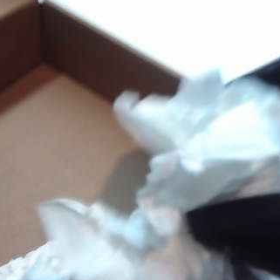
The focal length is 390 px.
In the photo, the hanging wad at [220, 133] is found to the right of the gripper.
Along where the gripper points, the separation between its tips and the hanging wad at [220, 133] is 35 millimeters.
